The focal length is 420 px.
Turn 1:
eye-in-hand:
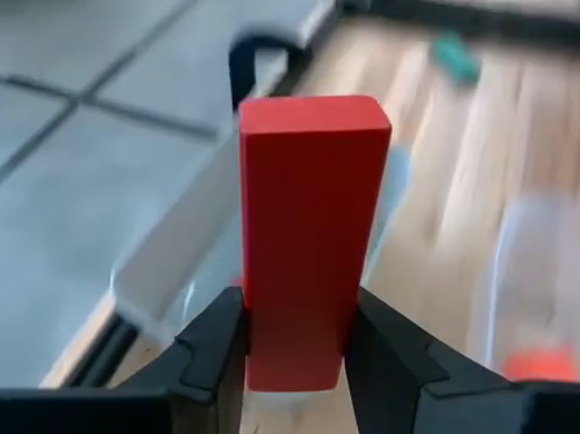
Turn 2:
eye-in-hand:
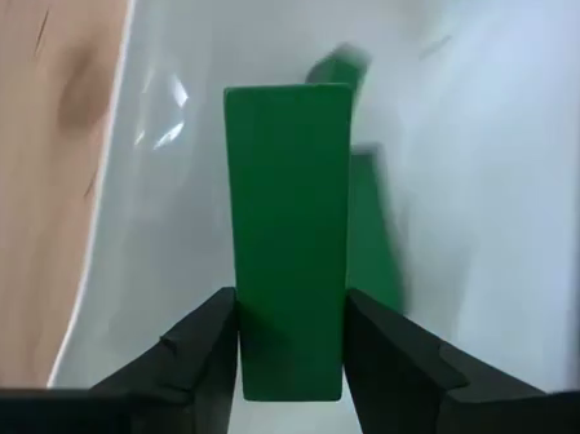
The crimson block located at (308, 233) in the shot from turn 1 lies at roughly 8cm from the camera.
